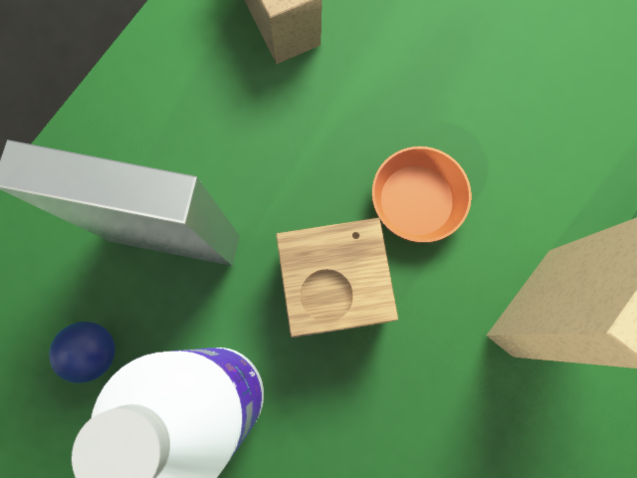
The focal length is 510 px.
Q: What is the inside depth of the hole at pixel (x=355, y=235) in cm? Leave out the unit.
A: 0.4
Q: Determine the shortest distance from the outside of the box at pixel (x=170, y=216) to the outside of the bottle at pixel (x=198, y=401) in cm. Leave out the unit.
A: 5.8
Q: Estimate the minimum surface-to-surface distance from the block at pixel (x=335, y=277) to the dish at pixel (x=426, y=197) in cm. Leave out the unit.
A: 0.9
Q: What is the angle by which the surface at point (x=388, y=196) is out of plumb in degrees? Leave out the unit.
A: 90
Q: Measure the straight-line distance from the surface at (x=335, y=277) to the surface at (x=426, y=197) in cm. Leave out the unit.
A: 10.8
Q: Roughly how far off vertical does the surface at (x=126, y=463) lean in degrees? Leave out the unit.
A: 90
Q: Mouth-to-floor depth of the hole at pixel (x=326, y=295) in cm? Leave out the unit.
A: 0.5
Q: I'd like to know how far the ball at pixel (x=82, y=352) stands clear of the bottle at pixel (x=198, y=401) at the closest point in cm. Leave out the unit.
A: 3.9
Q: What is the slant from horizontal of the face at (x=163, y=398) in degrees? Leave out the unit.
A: 62
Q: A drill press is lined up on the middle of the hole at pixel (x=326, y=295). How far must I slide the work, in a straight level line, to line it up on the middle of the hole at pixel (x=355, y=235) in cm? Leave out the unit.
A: 4.1
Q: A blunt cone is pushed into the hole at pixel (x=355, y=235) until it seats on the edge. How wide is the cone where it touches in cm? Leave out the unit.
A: 0.5
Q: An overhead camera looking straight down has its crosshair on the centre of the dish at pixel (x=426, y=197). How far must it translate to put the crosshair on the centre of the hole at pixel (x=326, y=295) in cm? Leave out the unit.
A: 10.2
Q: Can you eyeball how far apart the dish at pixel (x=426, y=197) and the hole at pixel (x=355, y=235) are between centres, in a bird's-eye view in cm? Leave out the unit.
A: 6.3
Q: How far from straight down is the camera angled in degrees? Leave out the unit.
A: 11
